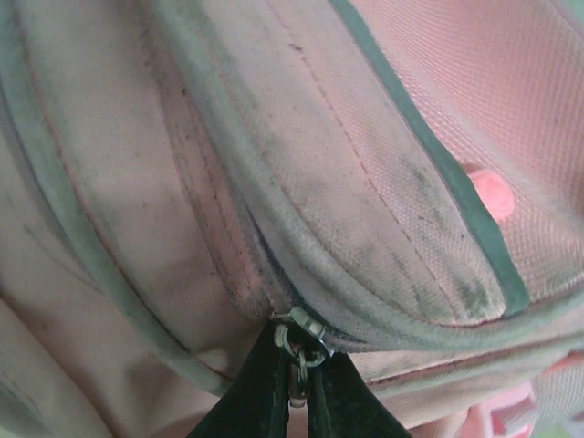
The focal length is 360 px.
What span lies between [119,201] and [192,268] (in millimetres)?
41

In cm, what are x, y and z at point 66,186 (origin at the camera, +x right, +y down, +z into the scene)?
(-9.2, -1.3, 14.6)

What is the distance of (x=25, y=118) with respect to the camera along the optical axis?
0.149 m

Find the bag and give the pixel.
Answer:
[365,182]

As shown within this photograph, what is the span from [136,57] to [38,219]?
0.085 metres

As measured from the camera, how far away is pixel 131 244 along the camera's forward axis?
0.147m

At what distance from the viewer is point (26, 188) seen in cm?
14.7

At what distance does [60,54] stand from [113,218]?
0.082 meters

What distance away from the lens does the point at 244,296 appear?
0.467 ft

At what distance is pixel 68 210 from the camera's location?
146mm

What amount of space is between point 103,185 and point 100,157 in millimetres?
13

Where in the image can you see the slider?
(303, 330)

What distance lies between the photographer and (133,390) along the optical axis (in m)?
0.147

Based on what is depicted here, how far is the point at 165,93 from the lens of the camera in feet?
0.530

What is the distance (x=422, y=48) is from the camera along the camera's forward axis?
198mm

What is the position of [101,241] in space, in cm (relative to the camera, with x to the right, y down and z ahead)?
(-7.7, 0.9, 14.6)

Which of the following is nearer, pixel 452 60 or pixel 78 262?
pixel 78 262

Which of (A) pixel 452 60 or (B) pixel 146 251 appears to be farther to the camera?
(A) pixel 452 60
